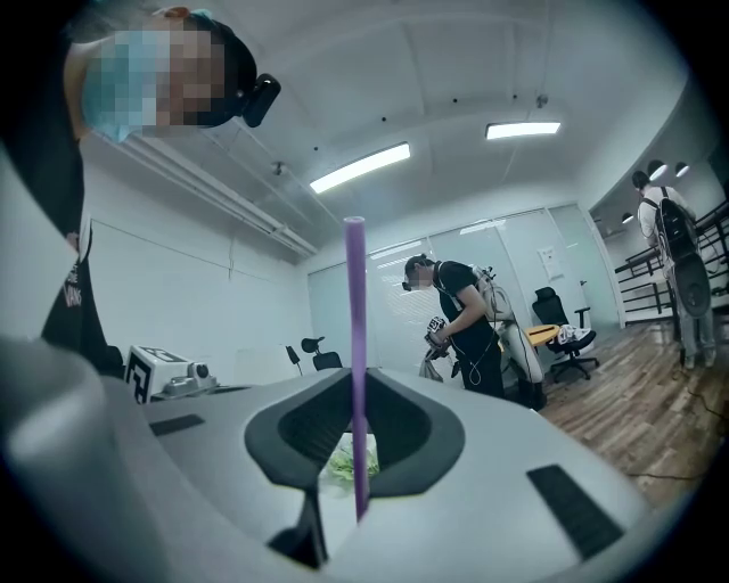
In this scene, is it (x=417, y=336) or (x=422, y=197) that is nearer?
(x=417, y=336)

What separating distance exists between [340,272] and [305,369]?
5.777 ft

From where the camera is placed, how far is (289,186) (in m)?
2.556

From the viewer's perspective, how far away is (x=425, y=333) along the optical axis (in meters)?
2.270

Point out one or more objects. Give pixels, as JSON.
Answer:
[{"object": "purple straw", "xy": [355, 341]}]

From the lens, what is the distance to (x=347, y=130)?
1.916 m

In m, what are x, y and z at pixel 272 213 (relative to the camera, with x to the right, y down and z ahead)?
(-1.672, -1.347, 2.723)

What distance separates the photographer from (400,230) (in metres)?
2.740

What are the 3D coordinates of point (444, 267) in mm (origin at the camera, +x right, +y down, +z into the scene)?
(459, -125, 944)

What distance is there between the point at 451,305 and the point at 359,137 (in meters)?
2.625

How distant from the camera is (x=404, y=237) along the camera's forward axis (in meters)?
2.684

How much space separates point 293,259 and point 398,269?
206.7 centimetres

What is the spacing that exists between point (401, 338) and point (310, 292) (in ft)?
5.877

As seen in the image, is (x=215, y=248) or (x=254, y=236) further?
(x=254, y=236)

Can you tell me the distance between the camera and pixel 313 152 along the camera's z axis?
2.154 meters

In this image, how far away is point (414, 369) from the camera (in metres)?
2.210

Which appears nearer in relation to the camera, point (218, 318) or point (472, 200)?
point (218, 318)

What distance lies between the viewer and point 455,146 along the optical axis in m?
2.157
